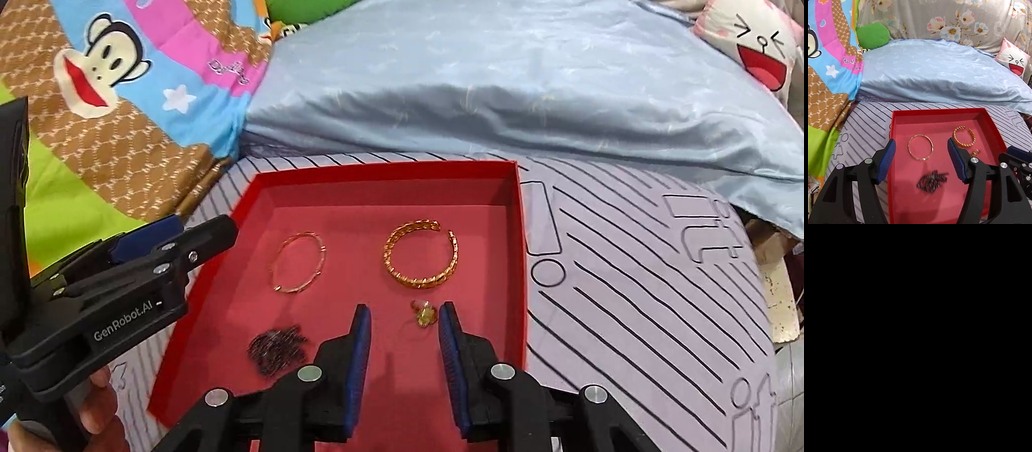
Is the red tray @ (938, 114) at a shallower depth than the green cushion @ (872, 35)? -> Yes
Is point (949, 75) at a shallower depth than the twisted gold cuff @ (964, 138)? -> No
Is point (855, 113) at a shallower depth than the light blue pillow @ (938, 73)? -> Yes
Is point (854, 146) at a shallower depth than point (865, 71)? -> Yes
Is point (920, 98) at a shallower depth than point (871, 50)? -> Yes
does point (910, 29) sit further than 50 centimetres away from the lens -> Yes
